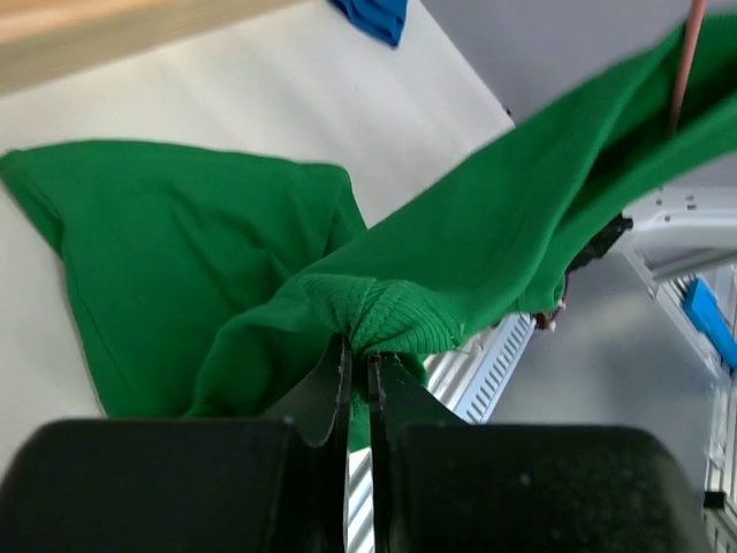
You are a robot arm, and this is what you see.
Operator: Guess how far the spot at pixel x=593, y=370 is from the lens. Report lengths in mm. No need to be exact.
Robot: 591 mm
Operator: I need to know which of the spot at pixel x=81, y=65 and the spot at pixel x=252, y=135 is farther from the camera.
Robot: the spot at pixel x=252, y=135
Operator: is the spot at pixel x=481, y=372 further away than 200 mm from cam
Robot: yes
